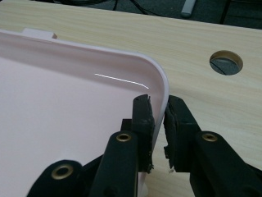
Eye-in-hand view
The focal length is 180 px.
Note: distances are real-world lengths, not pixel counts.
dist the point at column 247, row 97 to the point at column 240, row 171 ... 0.233 meters
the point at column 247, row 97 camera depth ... 0.240 meters
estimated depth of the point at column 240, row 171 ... 0.050 meters
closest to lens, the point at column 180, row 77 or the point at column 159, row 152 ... the point at column 159, row 152
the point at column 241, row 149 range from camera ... 0.210 meters
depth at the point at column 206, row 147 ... 0.062 meters
